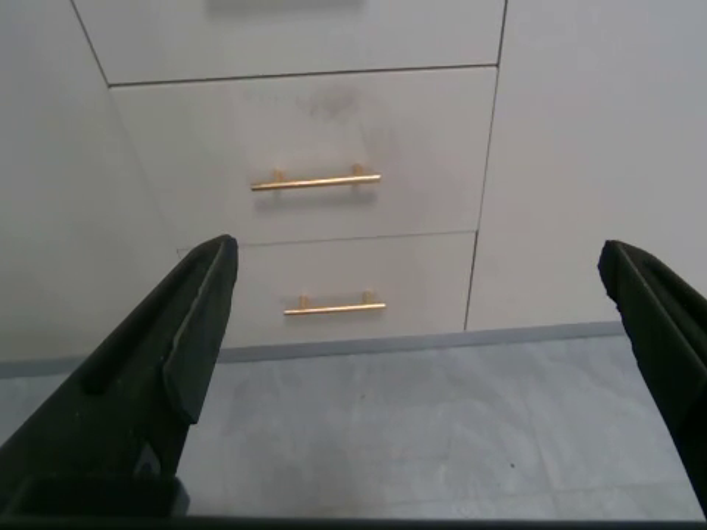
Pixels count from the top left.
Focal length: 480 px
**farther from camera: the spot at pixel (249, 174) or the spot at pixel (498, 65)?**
the spot at pixel (249, 174)

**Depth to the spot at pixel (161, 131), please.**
0.537 metres

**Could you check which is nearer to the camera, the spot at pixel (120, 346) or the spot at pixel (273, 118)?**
the spot at pixel (120, 346)

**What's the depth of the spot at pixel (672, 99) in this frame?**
0.524 metres

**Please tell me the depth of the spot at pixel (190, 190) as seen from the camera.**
0.593 metres

